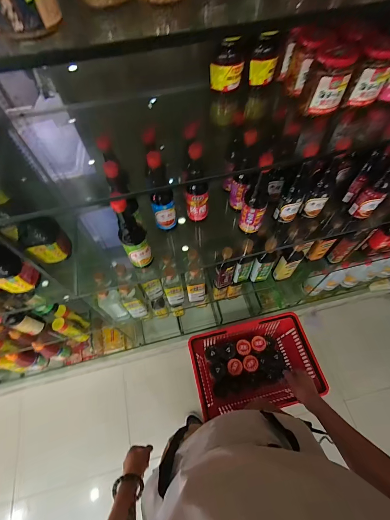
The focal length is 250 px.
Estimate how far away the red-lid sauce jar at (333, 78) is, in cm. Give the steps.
Opposite edges: (342, 41), (314, 116)
Actual size ≈ 14.0 cm
Apparent size = √((342 - 314)² + (116 - 41)²) = 80 px
Depth = focal length × actual size / apparent size = 250 × 14.0 / 80 = 43.8 cm
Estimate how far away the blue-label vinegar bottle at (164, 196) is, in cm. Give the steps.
Opposite edges: (153, 150), (167, 231)
Actual size ≈ 20.9 cm
Apparent size = √((167 - 153)² + (231 - 150)²) = 82 px
Depth = focal length × actual size / apparent size = 250 × 20.9 / 82 = 63.7 cm
